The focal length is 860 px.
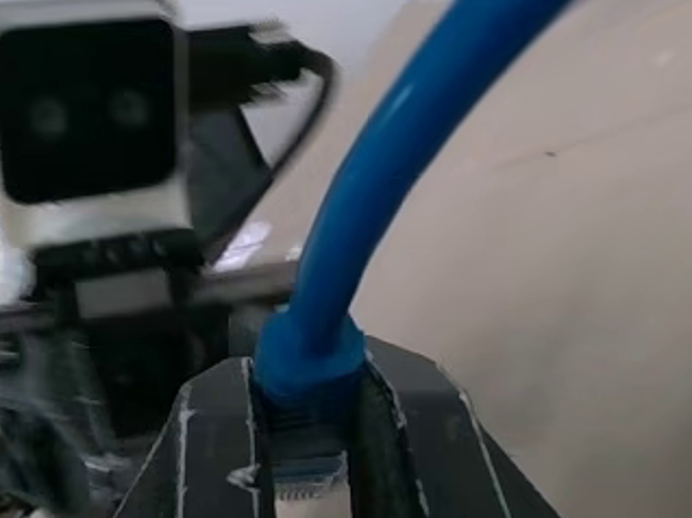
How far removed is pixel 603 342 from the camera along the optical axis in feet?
0.97

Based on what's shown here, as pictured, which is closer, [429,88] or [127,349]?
[429,88]

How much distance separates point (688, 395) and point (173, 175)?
0.515 ft

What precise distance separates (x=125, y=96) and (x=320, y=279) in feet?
0.40

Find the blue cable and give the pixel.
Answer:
[403,177]

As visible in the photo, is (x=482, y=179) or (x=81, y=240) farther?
(x=482, y=179)

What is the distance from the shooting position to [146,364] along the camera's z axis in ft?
0.57

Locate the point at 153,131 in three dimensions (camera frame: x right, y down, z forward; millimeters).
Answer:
(-43, -29, 190)

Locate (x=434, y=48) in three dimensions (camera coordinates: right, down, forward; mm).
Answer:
(6, -15, 65)

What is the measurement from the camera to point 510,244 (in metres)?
0.39

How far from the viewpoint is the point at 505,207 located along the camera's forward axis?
419 mm

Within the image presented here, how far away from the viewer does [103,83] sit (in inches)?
7.08

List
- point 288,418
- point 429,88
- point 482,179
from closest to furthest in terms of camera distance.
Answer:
point 429,88 < point 288,418 < point 482,179

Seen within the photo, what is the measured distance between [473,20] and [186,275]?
12.7cm

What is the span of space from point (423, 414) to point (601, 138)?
1.136 feet

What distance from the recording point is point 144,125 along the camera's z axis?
188 millimetres

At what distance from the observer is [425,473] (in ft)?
0.23

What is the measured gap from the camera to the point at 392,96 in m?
0.07
